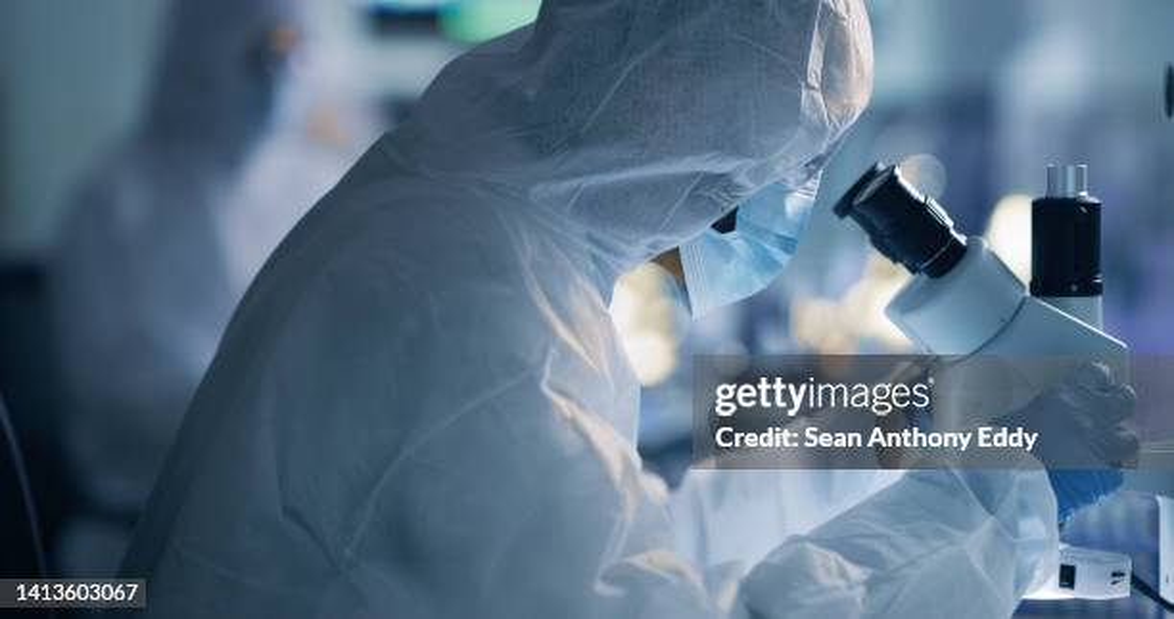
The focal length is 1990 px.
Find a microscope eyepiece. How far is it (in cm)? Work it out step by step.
Pixel: (902, 221)
Endpoints: (856, 183), (956, 263)
Apparent span = √((956 - 856)² + (263 - 183)²) = 128 px
Physical span ≈ 7.3 cm
Distance from the camera = focal length · physical span / apparent span = 1990 · 7.3 / 128 = 113.5 cm
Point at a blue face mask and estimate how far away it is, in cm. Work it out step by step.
Pixel: (747, 248)
Endpoints: (689, 301), (818, 183)
Apparent span = √((818 - 689)² + (301 - 183)²) = 175 px
Physical span ≈ 10.7 cm
Distance from the camera = focal length · physical span / apparent span = 1990 · 10.7 / 175 = 121.7 cm
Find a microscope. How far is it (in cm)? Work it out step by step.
Pixel: (1000, 317)
Endpoints: (896, 167), (1127, 593)
Apparent span = √((1127 - 896)² + (593 - 167)²) = 485 px
Physical span ≈ 27.5 cm
Distance from the camera = focal length · physical span / apparent span = 1990 · 27.5 / 485 = 112.8 cm
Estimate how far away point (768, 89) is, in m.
1.069
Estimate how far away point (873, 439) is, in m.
1.192
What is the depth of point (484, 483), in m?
0.977
